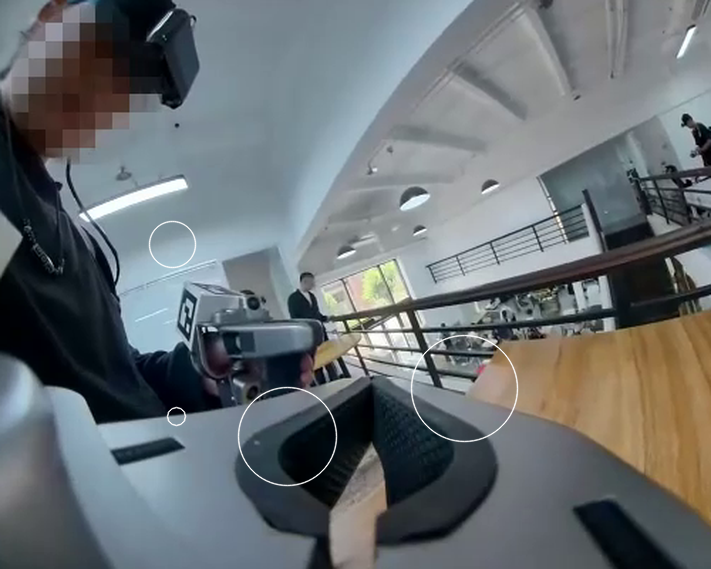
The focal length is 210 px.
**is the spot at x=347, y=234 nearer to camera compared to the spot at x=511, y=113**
no

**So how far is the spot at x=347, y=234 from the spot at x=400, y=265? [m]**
2.70m

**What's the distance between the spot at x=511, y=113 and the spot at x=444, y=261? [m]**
4.89m

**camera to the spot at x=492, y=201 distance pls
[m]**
5.07m

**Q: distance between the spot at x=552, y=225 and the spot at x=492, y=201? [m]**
1.78m

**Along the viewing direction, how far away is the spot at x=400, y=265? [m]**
7.76m

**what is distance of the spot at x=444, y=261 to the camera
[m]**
7.06m

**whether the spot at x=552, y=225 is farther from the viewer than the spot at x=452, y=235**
no

